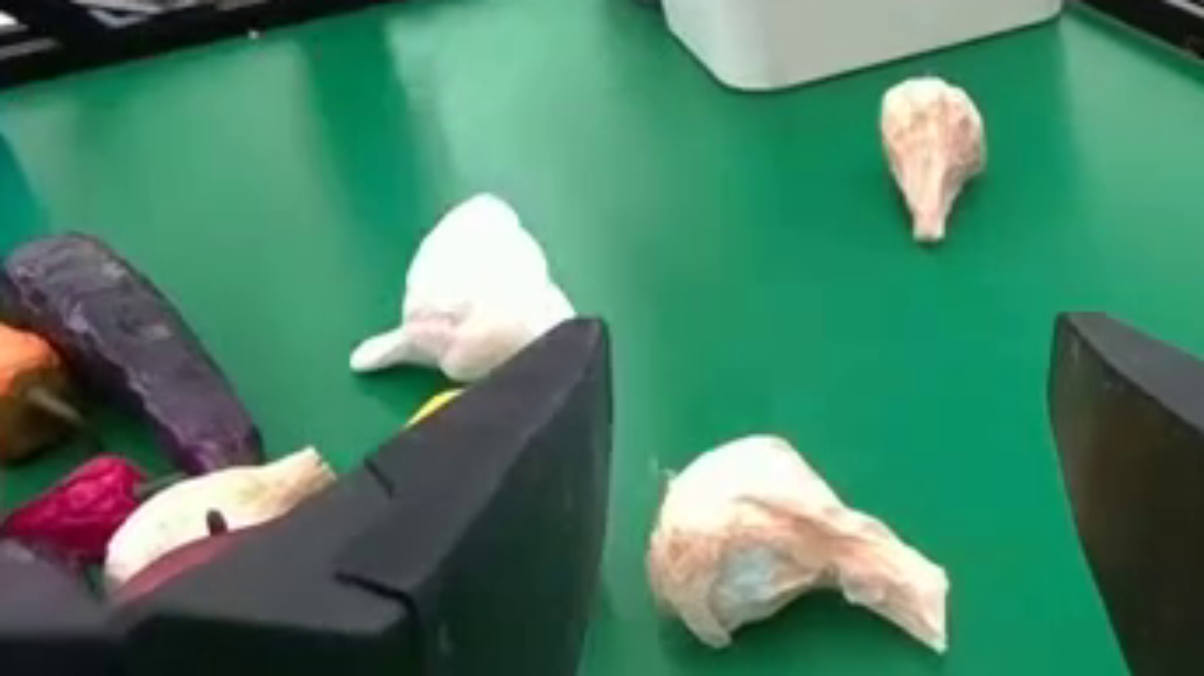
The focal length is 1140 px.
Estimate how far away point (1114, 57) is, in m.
0.522
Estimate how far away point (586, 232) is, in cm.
43.6
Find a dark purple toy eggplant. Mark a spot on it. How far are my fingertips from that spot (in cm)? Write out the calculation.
Where the fingertips would meet: pixel (820, 373), depth ≈ 10.9 cm
Dark purple toy eggplant: pixel (71, 292), depth ≈ 35.7 cm
Forward = object depth − fingertip depth = 35.7 − 10.9 = 24.8 cm
Right of the fingertips ≈ -21.2 cm
Down from the fingertips ≈ 1.7 cm
Distance = √(forward² + right² + down²) = √(24.8² + (-21.2)² + 1.7²) = 32.7 cm
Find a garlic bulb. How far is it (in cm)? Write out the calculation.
Pixel: (757, 534)
Edge pixels: (652, 539), (904, 543)
Span in pixels = √((904 − 652)² + (543 − 539)²) = 252 px
True span ≈ 5.7 cm
Depth = focal length × true span / span in pixels = 1140 × 5.7 / 252 = 25.8 cm
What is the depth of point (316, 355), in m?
0.385
